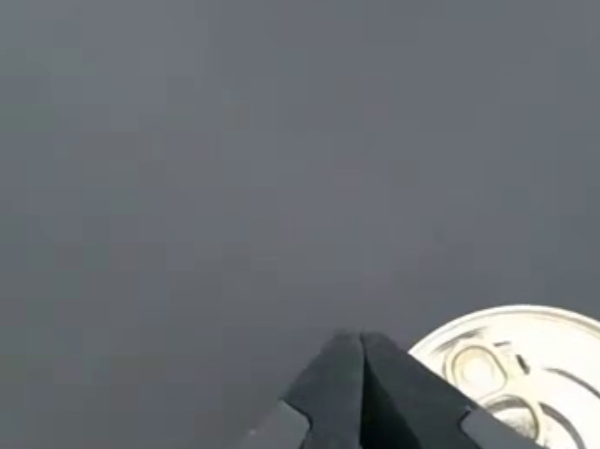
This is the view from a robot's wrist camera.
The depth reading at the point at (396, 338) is 18 centimeters.
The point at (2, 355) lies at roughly 19 centimeters from the camera.
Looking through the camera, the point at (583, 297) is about 18 centimeters away.
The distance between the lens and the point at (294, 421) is 7 centimeters.
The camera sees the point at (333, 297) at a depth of 19 centimeters.
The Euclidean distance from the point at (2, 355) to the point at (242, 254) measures 9 centimeters.
